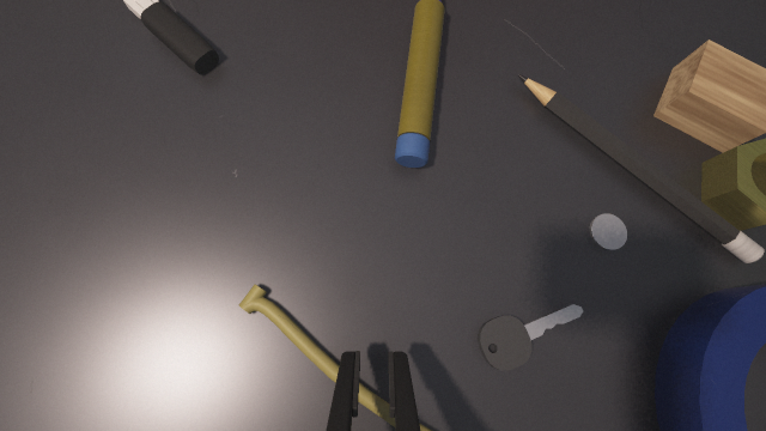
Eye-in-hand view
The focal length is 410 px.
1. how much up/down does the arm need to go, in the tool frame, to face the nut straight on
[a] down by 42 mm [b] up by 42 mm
b
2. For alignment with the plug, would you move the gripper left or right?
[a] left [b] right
a
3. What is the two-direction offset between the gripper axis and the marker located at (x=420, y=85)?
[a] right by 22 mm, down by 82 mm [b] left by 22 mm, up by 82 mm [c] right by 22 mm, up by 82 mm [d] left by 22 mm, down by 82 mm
c
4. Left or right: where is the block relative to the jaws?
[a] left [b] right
b
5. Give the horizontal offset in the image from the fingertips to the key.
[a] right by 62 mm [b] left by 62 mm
a
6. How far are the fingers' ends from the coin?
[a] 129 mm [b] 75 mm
a
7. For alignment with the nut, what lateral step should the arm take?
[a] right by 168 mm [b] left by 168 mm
a
